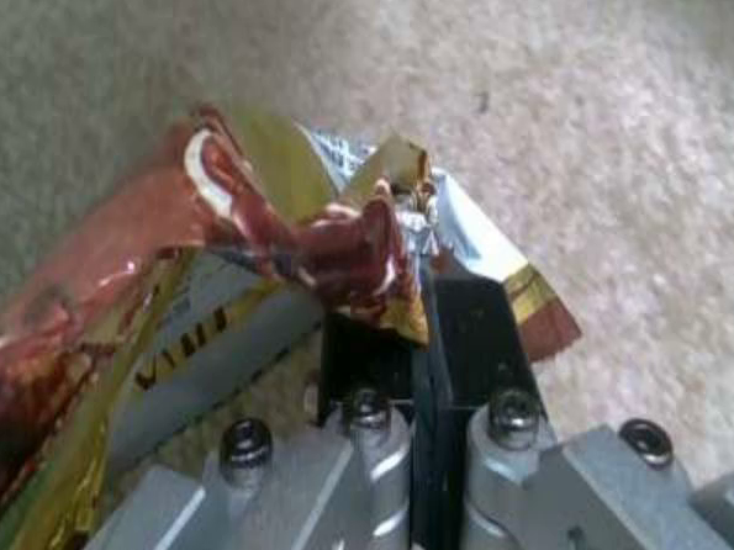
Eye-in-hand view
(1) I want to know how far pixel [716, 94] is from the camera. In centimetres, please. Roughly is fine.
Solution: 29 cm
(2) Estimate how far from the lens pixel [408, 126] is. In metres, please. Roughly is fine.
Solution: 0.21 m
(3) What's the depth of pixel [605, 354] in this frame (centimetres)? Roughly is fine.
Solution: 21 cm
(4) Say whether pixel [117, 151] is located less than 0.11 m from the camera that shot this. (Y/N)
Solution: N
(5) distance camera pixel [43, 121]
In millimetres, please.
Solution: 159 mm
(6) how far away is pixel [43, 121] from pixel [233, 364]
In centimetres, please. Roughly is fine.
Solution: 7 cm
